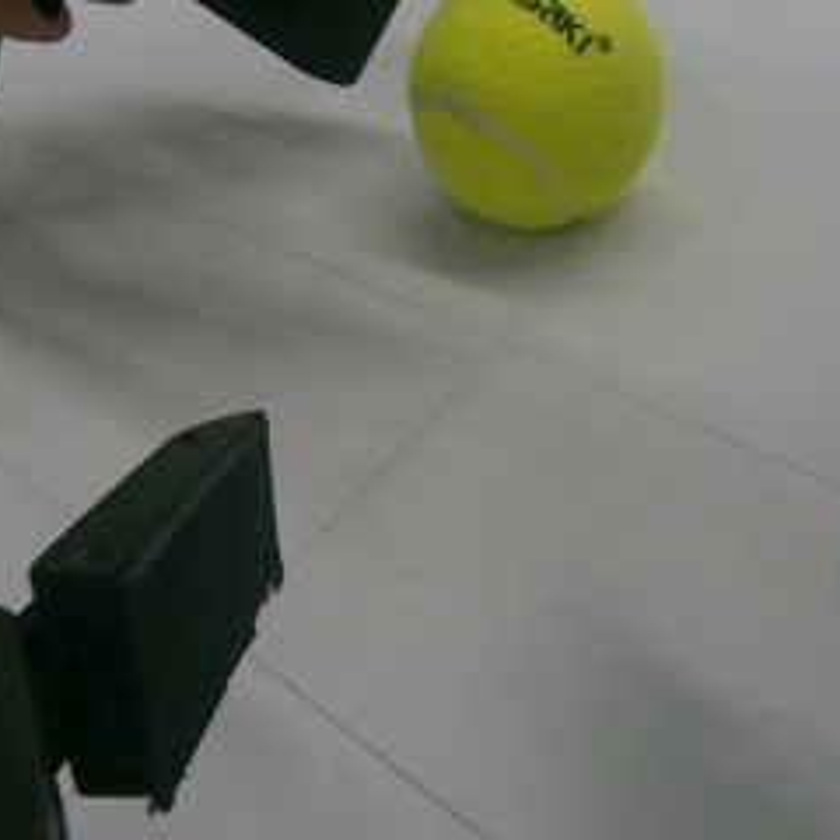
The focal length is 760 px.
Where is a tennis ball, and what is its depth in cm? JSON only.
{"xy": [537, 71], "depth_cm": 17.2}
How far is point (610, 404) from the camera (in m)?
0.174
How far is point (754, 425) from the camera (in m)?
0.167
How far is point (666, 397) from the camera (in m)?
0.175
